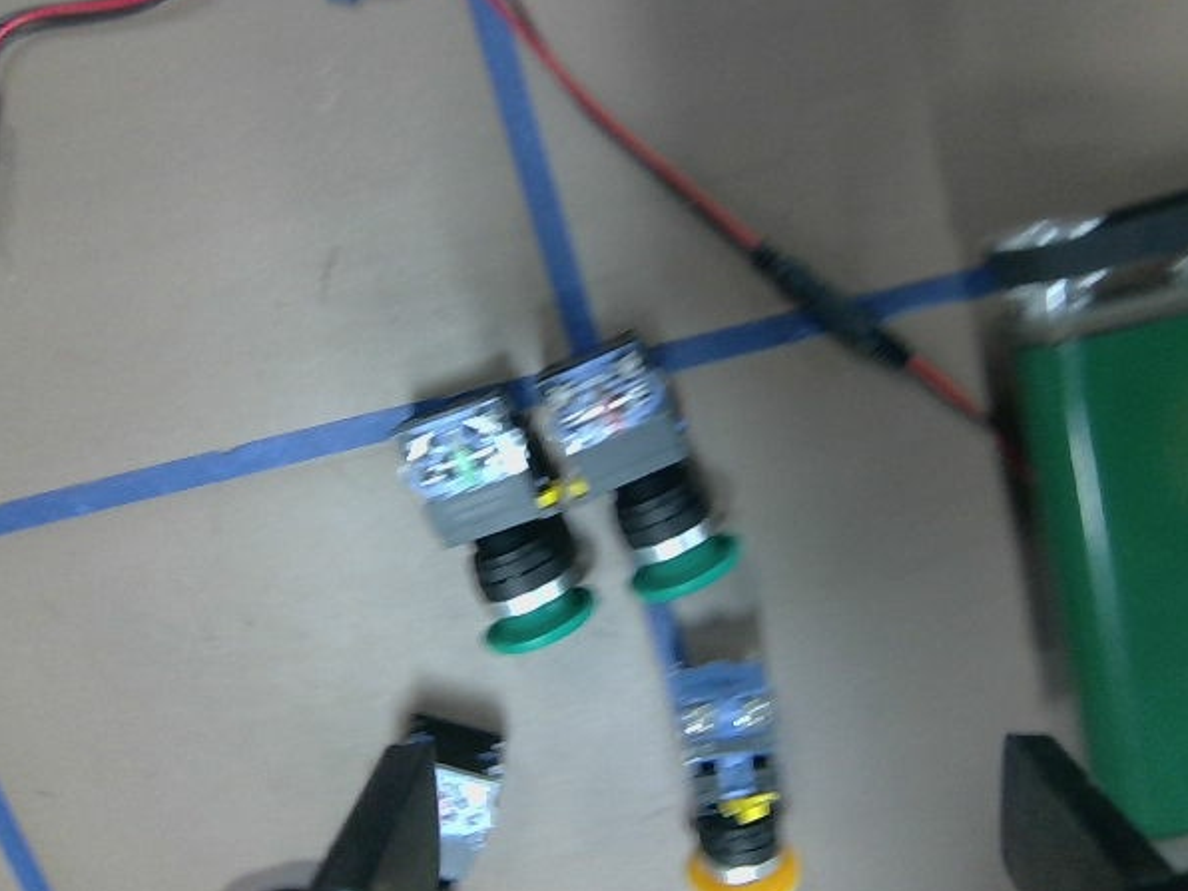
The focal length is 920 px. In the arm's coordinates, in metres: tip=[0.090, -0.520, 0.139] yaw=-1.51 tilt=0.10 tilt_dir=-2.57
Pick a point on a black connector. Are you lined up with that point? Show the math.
Black connector: at (836, 309)
Going straight down, the gripper lands at: (664, 544)
Error right in the picture ≈ 0.056 m
Error up in the picture ≈ 0.066 m
Picture right, in the arm's axes = (cos(yaw), sin(yaw)) = (cos(-1.51), sin(-1.51)) = (0.061, -0.998)
Picture up, in the arm's axes = (-sin(yaw), cos(yaw)) = (0.998, 0.061)
Move = error right × picture right + error up × picture up = 0.056 × (0.061, -0.998) + 0.066 × (0.998, 0.061) = (0.069, -0.052) m
New position = tip + move = (0.090, -0.520) + (0.069, -0.052) = (0.159, -0.572) m
Length of the move = √(0.069² + (-0.052)²) = 0.086 m
Lined up (within 0.02 m)? 0.086 ≥ 0.02, so no
